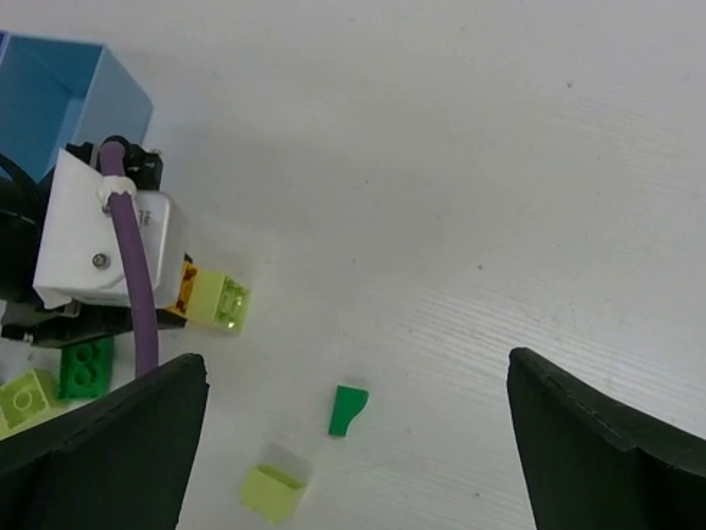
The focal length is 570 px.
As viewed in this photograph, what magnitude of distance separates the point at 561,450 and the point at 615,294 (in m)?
0.30

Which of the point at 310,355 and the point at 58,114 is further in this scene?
the point at 58,114

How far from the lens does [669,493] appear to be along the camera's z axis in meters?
0.07

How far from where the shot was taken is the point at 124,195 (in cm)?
20.9

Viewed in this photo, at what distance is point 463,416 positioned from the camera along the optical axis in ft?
1.19

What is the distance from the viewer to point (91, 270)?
21.1 centimetres

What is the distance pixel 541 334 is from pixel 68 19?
457mm

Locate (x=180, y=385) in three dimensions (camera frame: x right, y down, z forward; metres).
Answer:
(-0.039, 0.028, 0.131)

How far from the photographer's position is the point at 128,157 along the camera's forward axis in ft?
0.72

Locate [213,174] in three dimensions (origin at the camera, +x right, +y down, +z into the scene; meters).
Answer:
(-0.103, -0.067, 0.433)

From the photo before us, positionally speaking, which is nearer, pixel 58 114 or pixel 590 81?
pixel 590 81

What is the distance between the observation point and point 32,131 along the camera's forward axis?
429 mm

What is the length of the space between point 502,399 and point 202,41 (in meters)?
0.36

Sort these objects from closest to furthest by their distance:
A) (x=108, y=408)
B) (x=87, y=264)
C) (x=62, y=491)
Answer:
(x=62, y=491) → (x=108, y=408) → (x=87, y=264)

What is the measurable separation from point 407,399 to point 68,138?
32.7 centimetres

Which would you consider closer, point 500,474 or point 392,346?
point 500,474

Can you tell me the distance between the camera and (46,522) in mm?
78

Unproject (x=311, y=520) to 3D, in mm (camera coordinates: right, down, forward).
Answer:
(-26, 163, 356)

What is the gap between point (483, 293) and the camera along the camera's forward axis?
38.2 cm

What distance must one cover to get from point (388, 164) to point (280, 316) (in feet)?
0.44

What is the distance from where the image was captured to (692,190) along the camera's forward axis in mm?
383

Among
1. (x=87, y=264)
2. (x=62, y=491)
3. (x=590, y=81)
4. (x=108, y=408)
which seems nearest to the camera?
(x=62, y=491)

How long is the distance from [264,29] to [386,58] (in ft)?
0.34
